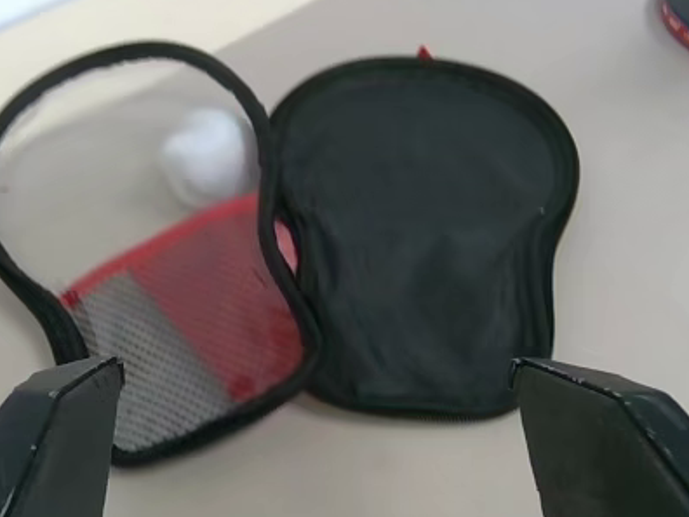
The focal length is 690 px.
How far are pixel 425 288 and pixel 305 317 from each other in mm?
53

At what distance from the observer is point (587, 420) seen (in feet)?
0.280

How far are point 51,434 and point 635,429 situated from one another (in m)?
0.062

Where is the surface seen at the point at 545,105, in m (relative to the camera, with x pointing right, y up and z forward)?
(0.104, 0.079, 0.381)

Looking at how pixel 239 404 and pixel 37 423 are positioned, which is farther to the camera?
pixel 239 404

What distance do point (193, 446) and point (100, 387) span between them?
164mm

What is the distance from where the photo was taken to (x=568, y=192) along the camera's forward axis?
335 mm

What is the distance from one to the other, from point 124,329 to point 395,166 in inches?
6.04

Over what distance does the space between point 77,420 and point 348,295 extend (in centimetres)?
21.1

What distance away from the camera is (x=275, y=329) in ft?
0.888

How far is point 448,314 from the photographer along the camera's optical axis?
28.2 centimetres

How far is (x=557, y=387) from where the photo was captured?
94 mm

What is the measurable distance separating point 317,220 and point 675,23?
280 millimetres

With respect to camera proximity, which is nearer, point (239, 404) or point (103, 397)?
point (103, 397)

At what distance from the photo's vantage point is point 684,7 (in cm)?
45.2

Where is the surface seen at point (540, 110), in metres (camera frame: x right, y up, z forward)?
(0.100, 0.076, 0.377)

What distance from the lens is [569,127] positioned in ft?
1.261

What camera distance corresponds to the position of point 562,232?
0.321 meters

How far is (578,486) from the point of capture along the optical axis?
3.40 inches

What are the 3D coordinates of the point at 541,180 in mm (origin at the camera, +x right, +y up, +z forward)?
(92, 36, 339)
